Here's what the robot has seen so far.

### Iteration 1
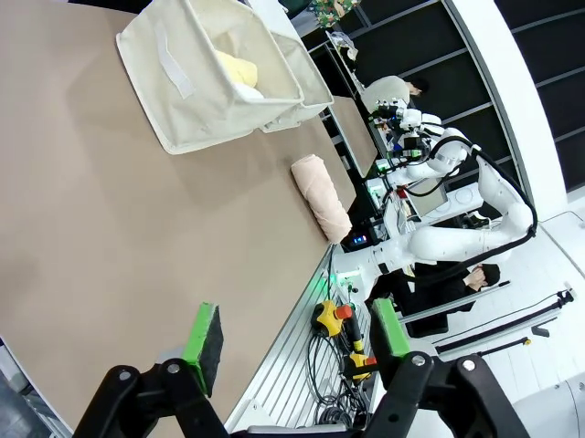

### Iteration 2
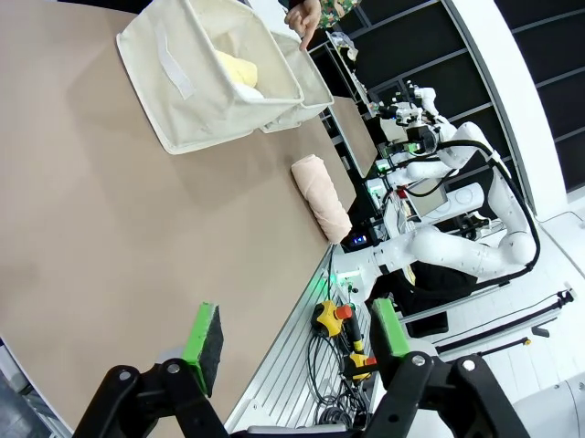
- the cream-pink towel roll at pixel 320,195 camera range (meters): 0.76
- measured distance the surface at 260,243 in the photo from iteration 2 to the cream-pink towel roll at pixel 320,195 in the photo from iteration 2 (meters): 0.26
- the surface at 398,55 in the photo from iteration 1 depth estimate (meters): 4.15
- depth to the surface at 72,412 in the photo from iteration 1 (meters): 0.20
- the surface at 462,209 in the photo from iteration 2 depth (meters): 4.33
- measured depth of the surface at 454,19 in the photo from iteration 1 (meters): 3.54
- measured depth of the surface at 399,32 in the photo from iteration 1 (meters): 4.01
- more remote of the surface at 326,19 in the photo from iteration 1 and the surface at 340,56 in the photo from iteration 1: surface at 340,56 in the photo from iteration 1
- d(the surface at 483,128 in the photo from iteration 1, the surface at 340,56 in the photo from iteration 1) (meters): 2.31
